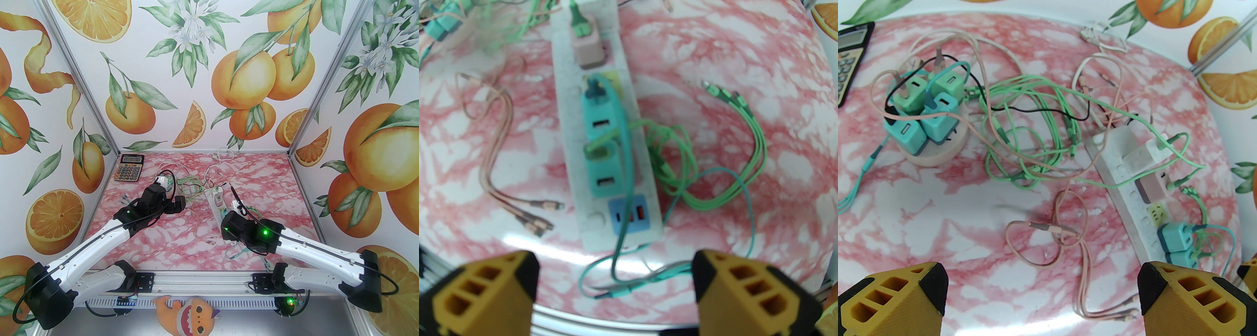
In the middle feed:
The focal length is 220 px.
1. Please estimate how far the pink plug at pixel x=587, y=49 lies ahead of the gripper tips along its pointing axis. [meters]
Projected onto the approach axis, the distance from the fingertips to the pink plug at pixel x=587, y=49 comes to 0.145 m.
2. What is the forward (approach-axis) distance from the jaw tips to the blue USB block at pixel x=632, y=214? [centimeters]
The remaining forward travel before the fingers are even with the blue USB block at pixel x=632, y=214 is 9.2 cm.
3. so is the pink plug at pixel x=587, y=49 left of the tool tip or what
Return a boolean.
True
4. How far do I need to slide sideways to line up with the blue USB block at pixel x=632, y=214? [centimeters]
The left/right gap between the gripper fingers and the blue USB block at pixel x=632, y=214 measures 1.3 cm right.
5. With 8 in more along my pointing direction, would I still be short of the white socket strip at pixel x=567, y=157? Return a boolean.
False
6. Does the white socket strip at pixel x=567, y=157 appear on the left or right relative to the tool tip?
The white socket strip at pixel x=567, y=157 is positioned to the gripper's left.
